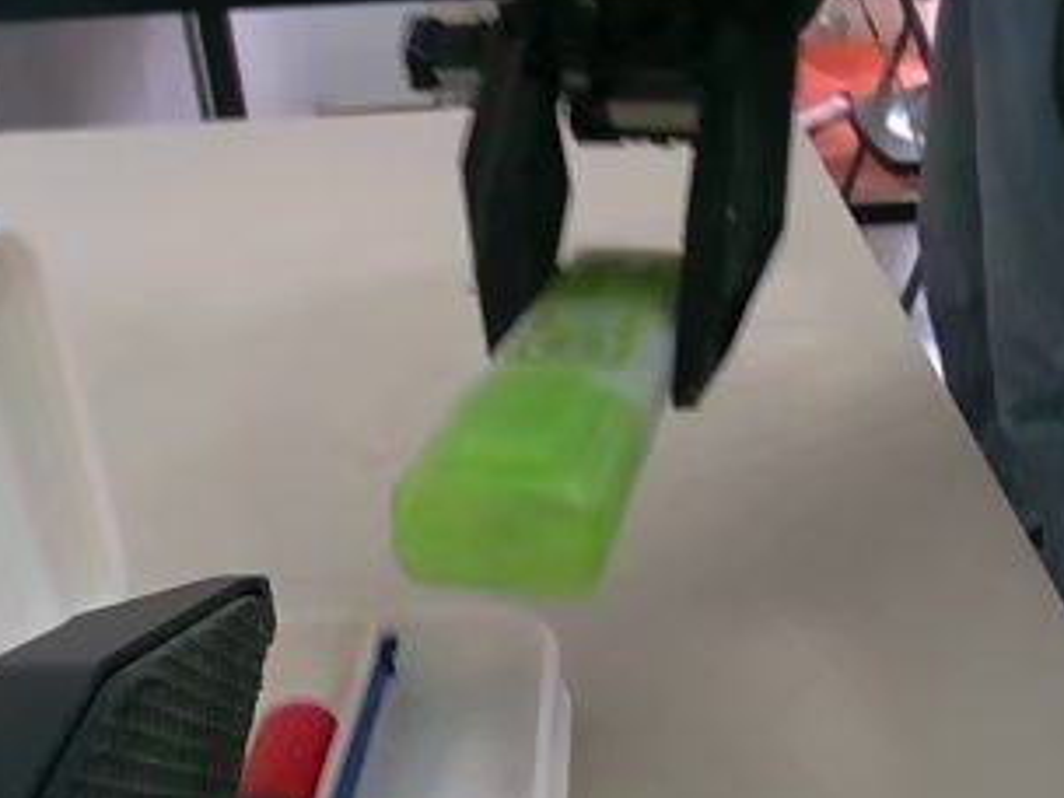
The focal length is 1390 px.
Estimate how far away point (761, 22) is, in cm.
24.1
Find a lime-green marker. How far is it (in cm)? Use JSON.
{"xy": [512, 505], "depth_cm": 19.2}
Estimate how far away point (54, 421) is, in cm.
23.2
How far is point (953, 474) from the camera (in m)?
0.358
